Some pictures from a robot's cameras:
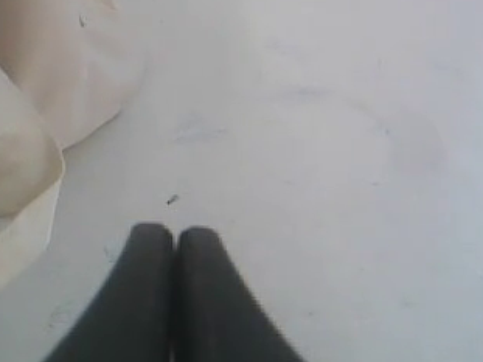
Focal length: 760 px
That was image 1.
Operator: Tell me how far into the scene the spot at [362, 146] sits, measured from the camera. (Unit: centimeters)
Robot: That's 38.2 cm.
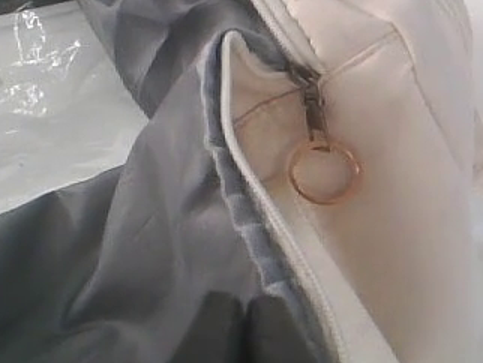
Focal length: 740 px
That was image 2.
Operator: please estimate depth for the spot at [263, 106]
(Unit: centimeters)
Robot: About 28.8 cm.
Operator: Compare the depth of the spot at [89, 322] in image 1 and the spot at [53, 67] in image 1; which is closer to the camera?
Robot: The nearer one is the spot at [89, 322] in image 1.
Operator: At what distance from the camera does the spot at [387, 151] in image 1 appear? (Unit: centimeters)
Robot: The spot at [387, 151] in image 1 sits about 38.0 cm away.
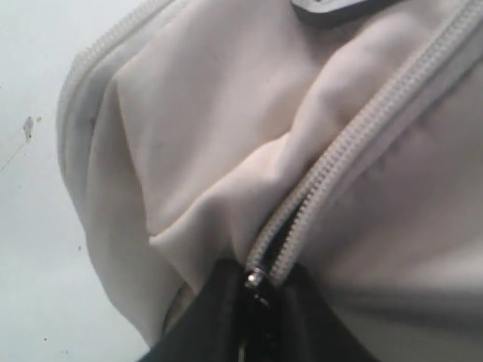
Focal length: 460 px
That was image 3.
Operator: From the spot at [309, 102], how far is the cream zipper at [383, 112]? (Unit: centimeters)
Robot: approx 1.9 cm
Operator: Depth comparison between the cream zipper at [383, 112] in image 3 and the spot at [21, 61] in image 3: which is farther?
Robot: It would be the spot at [21, 61] in image 3.
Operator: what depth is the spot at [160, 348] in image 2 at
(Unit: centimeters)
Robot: 31.1 cm.
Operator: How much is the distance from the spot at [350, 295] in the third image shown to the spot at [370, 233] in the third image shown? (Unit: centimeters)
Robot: Straight line: 1.8 cm.
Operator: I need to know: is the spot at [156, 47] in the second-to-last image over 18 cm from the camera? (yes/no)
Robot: Yes.
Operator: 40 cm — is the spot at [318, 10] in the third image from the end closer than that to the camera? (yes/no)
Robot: No.
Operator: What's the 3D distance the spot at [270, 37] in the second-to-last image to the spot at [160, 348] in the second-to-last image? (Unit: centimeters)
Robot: 13.6 cm
